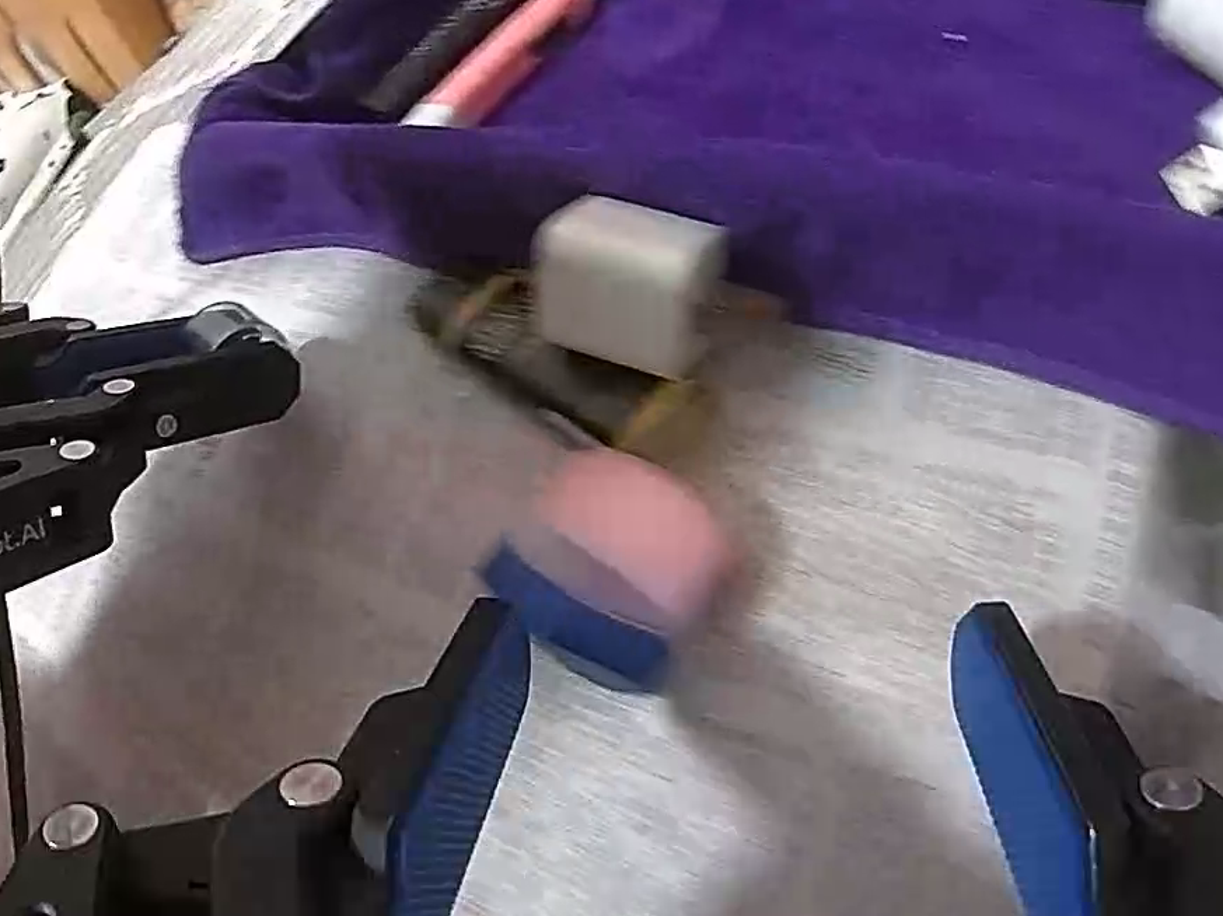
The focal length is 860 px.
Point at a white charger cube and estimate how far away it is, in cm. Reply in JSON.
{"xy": [625, 276], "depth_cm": 15.4}
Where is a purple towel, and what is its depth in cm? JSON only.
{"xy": [851, 62], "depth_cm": 21.4}
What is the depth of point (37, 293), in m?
0.265
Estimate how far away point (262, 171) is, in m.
0.209
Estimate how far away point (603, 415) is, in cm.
16.4
